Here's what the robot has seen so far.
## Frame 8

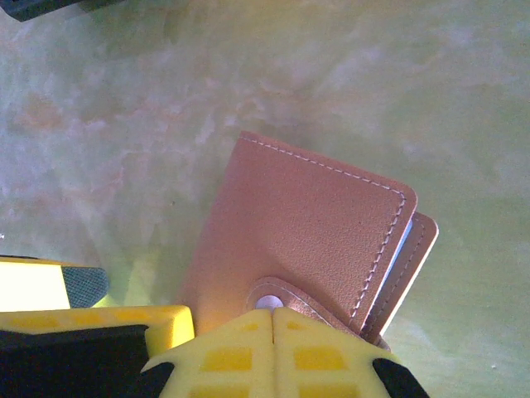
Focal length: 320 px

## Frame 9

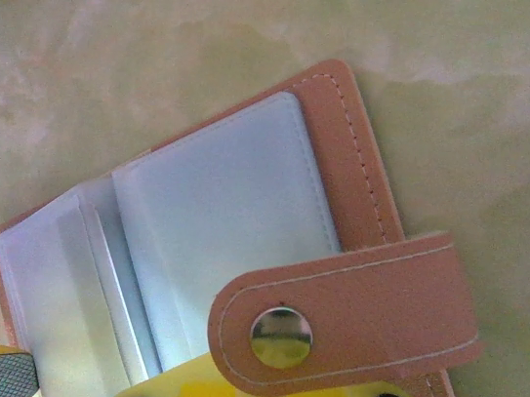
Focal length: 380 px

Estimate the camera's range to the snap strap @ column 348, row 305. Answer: 5.8 centimeters
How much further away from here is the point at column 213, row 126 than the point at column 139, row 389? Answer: 2.8 centimeters
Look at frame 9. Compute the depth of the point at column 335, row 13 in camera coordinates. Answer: 8.6 centimeters
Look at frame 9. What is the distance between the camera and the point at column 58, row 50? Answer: 13.3 centimeters
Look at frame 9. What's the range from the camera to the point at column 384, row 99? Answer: 8.2 centimeters
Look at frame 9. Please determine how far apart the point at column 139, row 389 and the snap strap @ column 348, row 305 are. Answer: 4.0 centimeters
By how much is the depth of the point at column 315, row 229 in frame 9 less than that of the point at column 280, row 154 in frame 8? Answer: 3.2 centimeters
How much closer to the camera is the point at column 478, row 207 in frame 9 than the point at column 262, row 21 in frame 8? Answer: 7.1 centimeters
